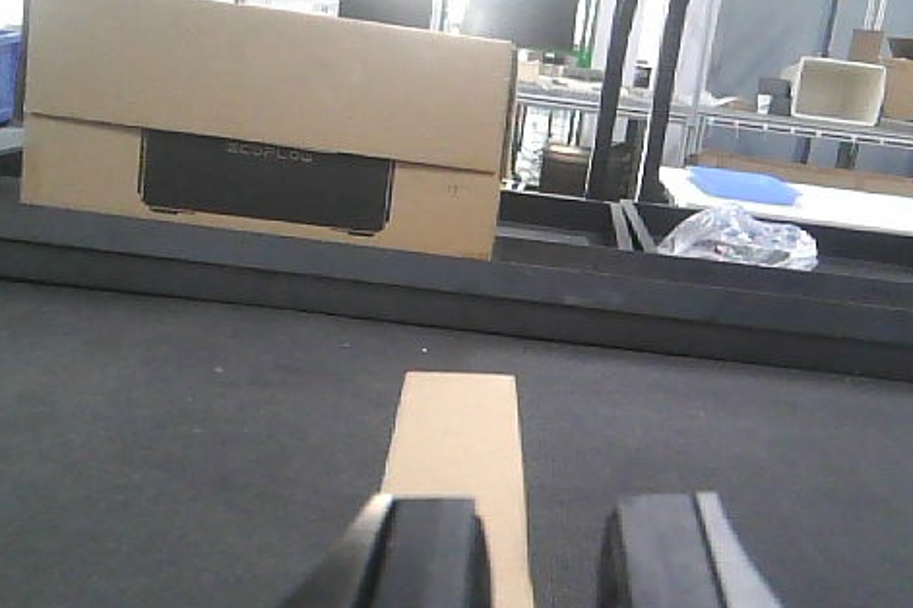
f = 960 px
(1) Edge to edge, how wide is the dark printed panel?
(a) 3 centimetres
(b) 7 centimetres
(c) 5 centimetres
(d) 2 centimetres
Solution: b
(2) The package to the dark printed panel, how far?
(a) 36 centimetres
(b) 67 centimetres
(c) 20 centimetres
(d) 122 centimetres
Solution: b
(3) I need to know which is nearer the camera, the package or the dark printed panel.
(a) the dark printed panel
(b) the package
Solution: b
(4) How long is the dark printed panel in actual size?
(a) 80 centimetres
(b) 25 centimetres
(c) 45 centimetres
Solution: b
